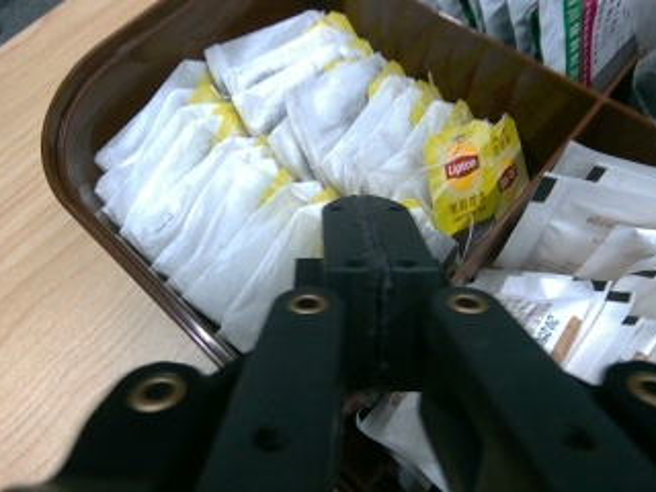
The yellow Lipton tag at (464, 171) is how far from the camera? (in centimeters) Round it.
14
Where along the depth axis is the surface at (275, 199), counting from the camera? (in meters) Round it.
0.15
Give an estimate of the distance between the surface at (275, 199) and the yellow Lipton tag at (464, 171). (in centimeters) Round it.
6
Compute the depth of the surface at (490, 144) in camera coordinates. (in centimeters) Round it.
14
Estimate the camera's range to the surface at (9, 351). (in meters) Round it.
0.17
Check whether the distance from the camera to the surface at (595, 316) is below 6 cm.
No
